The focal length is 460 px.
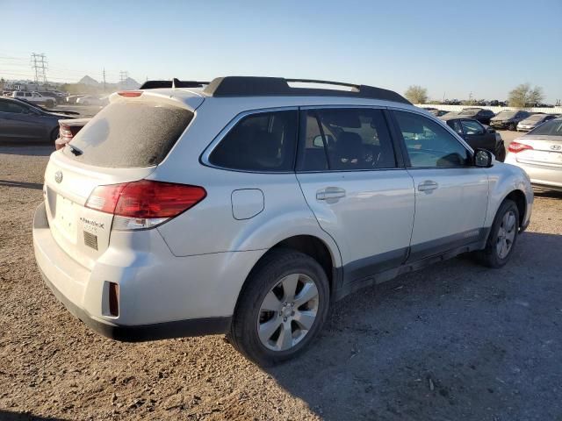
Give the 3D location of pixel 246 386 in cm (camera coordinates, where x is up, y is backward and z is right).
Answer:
(-107, -279, -21)

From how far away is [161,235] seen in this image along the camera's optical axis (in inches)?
91.2

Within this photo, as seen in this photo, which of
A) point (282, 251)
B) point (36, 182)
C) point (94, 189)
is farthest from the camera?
point (36, 182)

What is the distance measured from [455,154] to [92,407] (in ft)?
11.6

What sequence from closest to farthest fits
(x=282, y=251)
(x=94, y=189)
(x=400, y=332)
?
(x=94, y=189), (x=282, y=251), (x=400, y=332)

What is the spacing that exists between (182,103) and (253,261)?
3.32 feet

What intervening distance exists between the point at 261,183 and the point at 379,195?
1082mm

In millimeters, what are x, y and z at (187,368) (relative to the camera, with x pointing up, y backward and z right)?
(-1016, -2949, -599)

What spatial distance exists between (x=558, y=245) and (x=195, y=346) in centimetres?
489

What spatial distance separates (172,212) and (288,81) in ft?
4.58

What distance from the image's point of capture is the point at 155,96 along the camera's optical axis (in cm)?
287

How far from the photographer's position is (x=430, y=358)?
3.13 m

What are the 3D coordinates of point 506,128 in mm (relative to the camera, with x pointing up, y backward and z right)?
(6434, -36062, 17651)

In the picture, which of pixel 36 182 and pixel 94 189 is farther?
pixel 36 182

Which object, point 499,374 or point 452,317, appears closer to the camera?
point 499,374

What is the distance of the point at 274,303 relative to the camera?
2875mm

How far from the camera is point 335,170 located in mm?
3188

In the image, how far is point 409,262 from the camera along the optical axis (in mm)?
3857

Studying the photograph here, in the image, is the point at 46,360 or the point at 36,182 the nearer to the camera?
the point at 46,360

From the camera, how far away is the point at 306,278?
3.02 metres

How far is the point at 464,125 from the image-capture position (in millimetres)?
12859

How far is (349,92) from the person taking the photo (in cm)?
356

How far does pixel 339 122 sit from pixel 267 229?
44.8 inches
